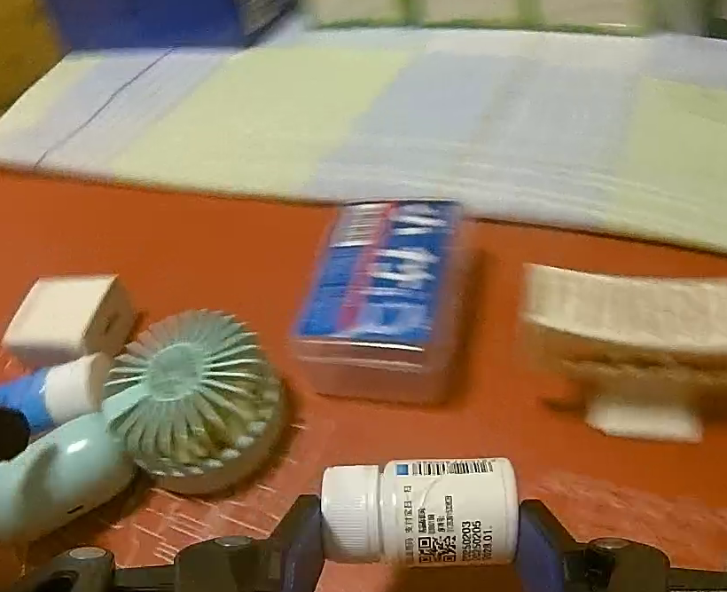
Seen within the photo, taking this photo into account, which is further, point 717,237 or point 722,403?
point 717,237

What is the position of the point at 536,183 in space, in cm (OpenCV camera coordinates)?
(7.9, -5.3, 29.9)

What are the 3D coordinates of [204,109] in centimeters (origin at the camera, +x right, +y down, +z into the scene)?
(-10.6, -12.4, 42.2)

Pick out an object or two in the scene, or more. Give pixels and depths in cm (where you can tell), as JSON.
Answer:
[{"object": "clear lidded box", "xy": [386, 301]}, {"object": "checked cloth", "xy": [423, 123], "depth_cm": 35.6}, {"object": "red mat", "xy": [600, 478], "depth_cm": 20.1}]

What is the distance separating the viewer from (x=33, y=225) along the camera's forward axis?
381 mm

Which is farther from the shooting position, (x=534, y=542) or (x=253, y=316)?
(x=253, y=316)

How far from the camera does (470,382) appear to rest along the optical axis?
9.39 inches

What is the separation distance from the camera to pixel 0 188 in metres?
0.430

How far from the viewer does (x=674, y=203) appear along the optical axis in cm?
27.7

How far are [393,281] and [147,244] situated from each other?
0.163 meters

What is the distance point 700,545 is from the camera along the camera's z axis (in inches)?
6.93

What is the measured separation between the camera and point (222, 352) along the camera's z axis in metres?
0.227

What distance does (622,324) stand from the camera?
18.8cm

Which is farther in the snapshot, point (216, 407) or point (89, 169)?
point (89, 169)

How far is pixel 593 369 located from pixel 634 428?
2.7 centimetres

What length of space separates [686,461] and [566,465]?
41 millimetres

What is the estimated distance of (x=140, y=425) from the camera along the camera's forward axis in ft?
0.706

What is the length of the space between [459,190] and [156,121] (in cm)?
23.3
